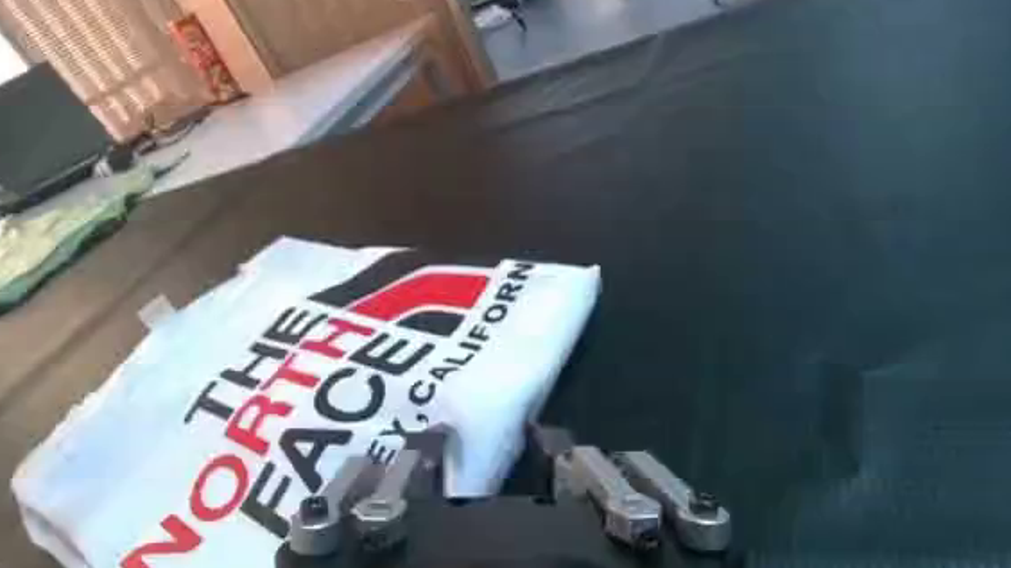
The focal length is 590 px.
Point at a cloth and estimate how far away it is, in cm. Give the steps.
Position in the image: (355, 346)
Edge pixels: (34, 539), (583, 269)
Size in the image = sqrt((583 - 34)^2 + (539 - 269)^2) = 612 px
Real size: about 30.4 cm
Distance = focal length * real size / size in the image = 590 * 30.4 / 612 = 29.3 cm
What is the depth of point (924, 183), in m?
0.245
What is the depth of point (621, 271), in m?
0.288
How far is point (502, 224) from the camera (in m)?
0.377
